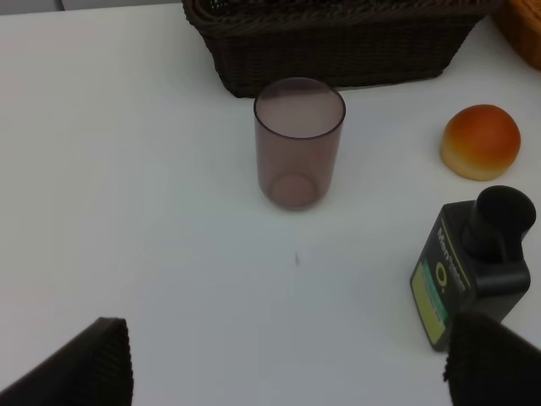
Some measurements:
I want to know how far the black pump bottle at [473, 271] is from the camera. 0.282 m
Set the gripper width for the translucent pinkish cup at [300, 139]: how wide is it? 0.061 m
What is the real-world size of the translucent pinkish cup at [300, 139] at its longest? 0.106 m
